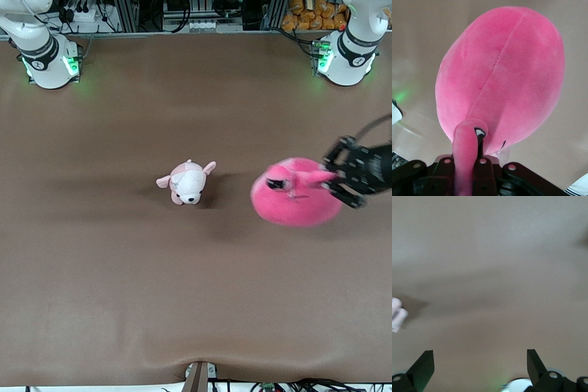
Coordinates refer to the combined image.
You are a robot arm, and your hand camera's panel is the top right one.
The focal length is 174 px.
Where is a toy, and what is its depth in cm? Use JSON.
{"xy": [502, 79], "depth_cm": 15.3}
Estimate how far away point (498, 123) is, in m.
0.147
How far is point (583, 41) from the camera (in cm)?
40.6
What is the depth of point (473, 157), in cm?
11.4
